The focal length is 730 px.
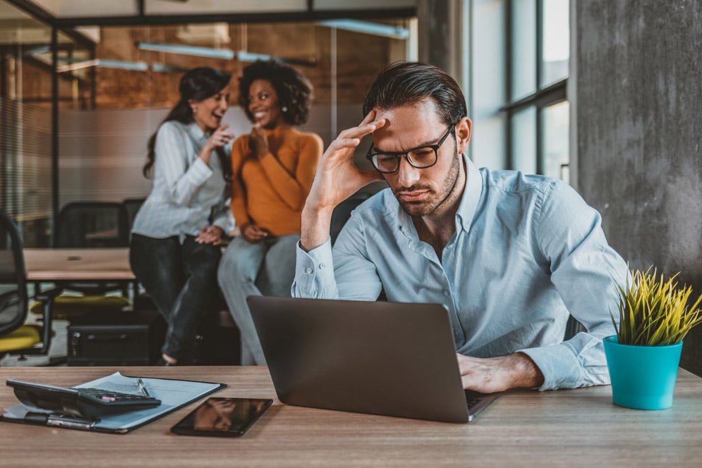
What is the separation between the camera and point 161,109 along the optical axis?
7324 millimetres

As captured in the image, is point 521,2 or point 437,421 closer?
point 437,421

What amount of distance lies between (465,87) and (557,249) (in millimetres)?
4206

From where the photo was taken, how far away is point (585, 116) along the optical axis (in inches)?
103

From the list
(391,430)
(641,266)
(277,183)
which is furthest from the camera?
(277,183)

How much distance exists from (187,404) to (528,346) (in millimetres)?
791

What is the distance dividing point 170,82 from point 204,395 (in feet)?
21.0

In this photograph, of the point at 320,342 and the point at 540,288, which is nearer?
the point at 320,342

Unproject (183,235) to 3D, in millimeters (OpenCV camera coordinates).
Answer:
(-817, 8, 3522)

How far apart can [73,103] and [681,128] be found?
6724 mm

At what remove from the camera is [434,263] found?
169 cm

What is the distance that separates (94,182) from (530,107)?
470 centimetres

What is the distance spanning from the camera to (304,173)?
320 centimetres

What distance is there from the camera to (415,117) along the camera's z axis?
1615 mm

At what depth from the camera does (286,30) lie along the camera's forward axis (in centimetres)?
726

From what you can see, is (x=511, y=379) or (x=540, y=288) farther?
(x=540, y=288)

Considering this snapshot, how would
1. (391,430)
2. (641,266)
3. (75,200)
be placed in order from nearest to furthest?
(391,430)
(641,266)
(75,200)

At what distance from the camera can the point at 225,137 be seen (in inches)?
131

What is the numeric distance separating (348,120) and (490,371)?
621 cm

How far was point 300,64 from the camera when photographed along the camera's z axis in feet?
23.8

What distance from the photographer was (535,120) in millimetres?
4640

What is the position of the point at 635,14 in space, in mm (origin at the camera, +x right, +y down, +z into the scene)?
(801, -620, 2076)

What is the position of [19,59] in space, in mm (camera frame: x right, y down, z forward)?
(-3184, -1677, 6825)
